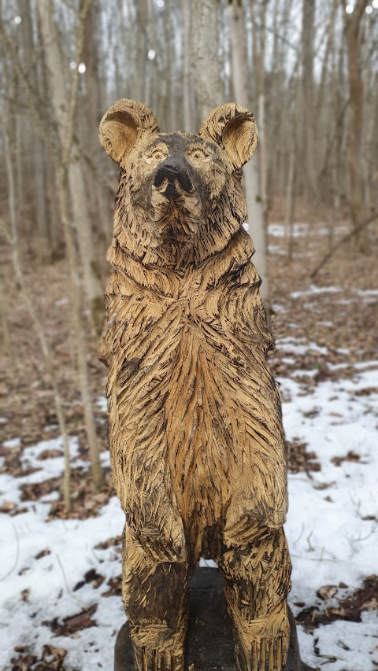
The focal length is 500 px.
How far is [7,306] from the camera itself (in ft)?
34.3

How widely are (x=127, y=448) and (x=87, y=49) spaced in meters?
7.26

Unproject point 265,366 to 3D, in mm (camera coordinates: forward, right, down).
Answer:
(1792, 274, 110)

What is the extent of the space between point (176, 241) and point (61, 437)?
3.80m

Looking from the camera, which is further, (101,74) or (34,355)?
(101,74)

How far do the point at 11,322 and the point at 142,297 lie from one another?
8.32m

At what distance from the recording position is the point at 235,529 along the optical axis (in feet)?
5.61

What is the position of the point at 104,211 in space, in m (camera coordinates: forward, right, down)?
(10.16, -1.71, -2.50)

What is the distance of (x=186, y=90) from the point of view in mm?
7324

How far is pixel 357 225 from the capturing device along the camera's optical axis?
39.2 ft

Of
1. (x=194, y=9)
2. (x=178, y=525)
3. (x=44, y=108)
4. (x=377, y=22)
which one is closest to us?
(x=178, y=525)

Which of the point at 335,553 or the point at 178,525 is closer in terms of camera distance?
the point at 178,525

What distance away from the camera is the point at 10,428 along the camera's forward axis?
5.21m

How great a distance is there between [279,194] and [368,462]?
22696 mm

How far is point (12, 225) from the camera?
6871mm

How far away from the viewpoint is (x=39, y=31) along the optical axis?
8234mm

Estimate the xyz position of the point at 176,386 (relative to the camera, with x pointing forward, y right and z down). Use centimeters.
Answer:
(170, -4, 17)

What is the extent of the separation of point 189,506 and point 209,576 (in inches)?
38.3

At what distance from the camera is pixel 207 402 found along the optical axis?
5.62 feet

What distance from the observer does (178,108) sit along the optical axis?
66.6ft

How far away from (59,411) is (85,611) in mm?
1386

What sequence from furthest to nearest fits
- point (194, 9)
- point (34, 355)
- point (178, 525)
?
point (34, 355) → point (194, 9) → point (178, 525)

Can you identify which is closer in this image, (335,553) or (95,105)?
(335,553)
